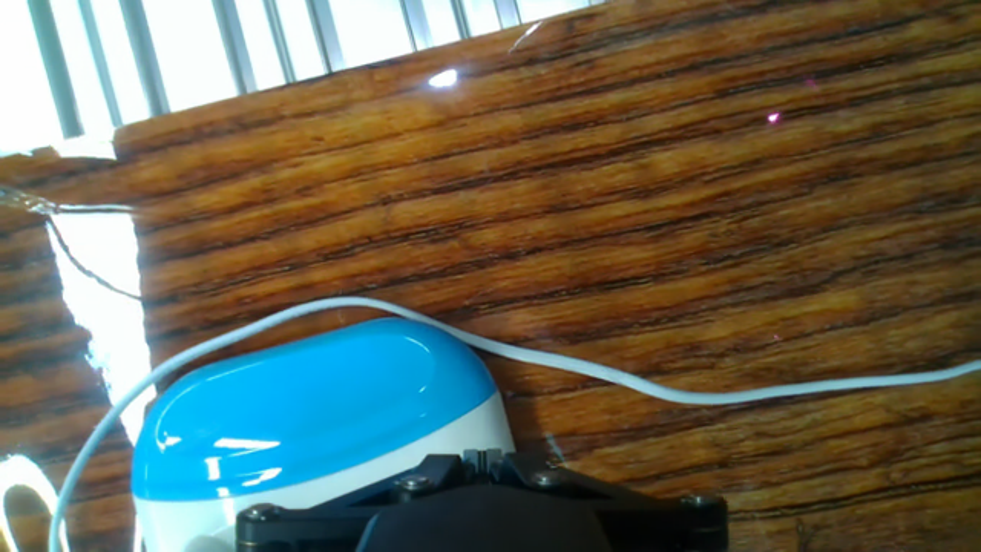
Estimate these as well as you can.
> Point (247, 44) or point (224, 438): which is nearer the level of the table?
point (247, 44)
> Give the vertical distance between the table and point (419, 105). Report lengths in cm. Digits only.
0.0
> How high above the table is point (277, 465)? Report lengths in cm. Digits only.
3.3
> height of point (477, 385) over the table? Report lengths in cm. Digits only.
2.2
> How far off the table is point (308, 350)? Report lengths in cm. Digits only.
2.3
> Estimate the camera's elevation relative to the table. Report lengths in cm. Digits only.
29.7
